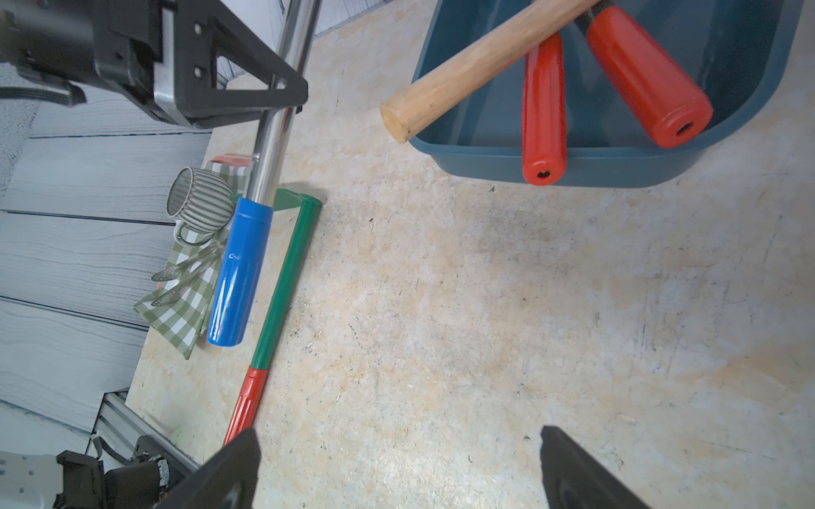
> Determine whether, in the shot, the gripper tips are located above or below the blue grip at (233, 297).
Below.
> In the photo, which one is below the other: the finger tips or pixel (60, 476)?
Pixel (60, 476).
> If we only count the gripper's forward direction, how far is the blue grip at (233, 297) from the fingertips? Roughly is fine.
About 11 centimetres.
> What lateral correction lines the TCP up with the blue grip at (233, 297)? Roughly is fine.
12 centimetres left.
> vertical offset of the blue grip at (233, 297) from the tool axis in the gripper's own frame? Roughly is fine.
2 centimetres down.
